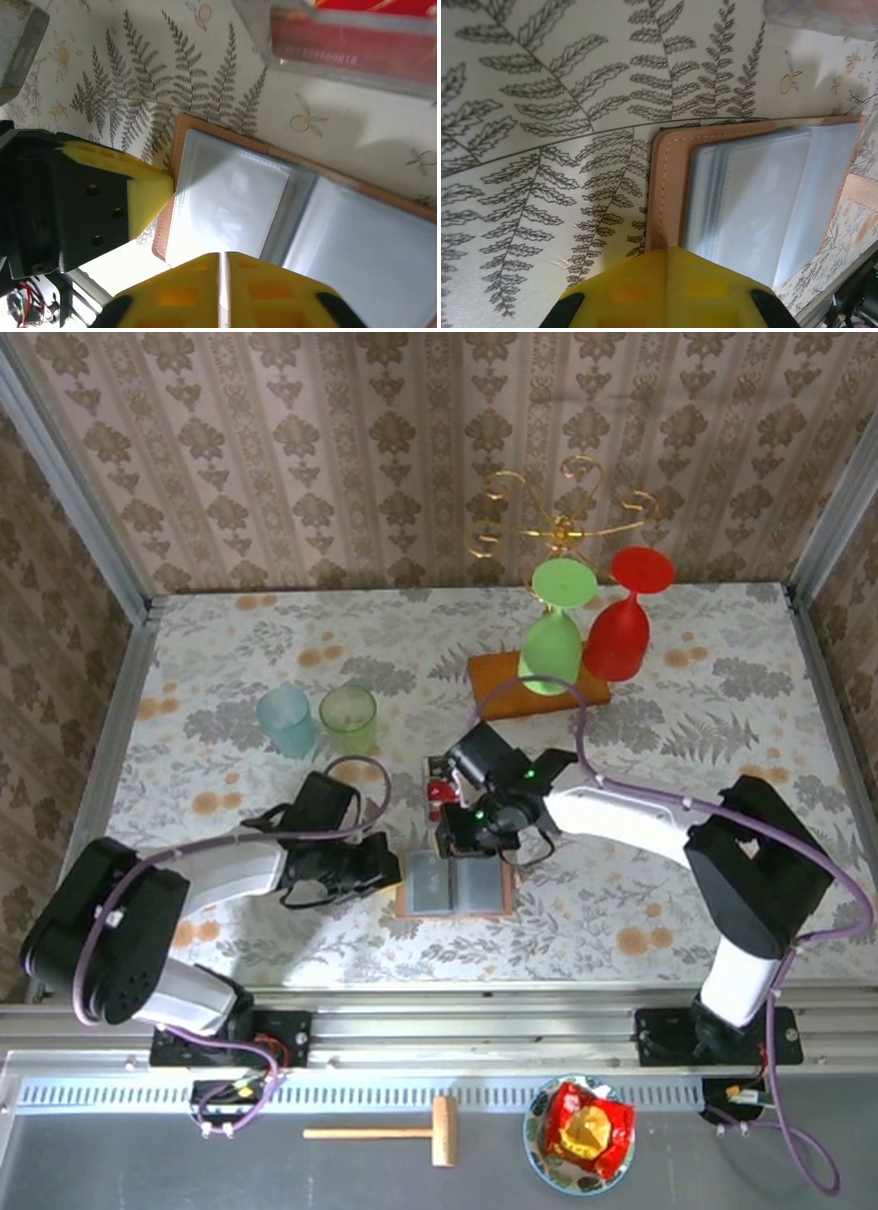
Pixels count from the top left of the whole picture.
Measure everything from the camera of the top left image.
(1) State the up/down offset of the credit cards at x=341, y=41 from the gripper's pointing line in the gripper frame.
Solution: Up 0.071 m
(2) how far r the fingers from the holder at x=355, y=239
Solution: ~0.061 m
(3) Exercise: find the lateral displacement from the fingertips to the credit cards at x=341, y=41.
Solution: Right 0.045 m
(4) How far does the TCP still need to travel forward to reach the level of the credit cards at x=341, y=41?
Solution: ~0.039 m
